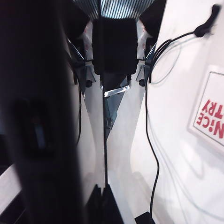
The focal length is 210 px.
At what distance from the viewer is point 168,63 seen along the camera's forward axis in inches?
16.33

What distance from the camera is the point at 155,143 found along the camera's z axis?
42.6 centimetres

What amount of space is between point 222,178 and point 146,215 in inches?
8.36

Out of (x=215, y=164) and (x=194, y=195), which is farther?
(x=194, y=195)

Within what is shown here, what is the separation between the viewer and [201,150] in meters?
0.30

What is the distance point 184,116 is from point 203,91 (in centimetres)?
7.2

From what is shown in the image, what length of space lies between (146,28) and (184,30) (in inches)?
61.09

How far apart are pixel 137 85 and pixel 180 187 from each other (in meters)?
1.72

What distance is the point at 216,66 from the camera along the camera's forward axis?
0.869ft

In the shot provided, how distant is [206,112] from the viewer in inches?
10.75

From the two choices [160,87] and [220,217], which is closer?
[220,217]

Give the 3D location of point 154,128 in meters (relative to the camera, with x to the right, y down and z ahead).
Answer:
(0.087, 0.034, 0.435)

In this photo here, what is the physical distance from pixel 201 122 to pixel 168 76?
0.15 meters

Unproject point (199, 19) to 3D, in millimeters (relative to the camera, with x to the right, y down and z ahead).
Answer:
(139, -148, 340)

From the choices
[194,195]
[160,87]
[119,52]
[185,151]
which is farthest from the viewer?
[119,52]

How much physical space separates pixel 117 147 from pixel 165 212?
81.34 inches

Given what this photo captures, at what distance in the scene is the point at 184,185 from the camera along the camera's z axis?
0.33 m

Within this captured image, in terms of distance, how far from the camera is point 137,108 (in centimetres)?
194.5

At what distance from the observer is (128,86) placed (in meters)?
1.65

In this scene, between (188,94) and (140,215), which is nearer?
(188,94)

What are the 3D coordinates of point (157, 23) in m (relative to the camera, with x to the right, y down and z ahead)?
(0.366, -0.713, 1.712)

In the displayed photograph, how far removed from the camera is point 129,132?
2.12 meters

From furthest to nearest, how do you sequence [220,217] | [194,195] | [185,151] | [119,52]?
[119,52]
[185,151]
[194,195]
[220,217]
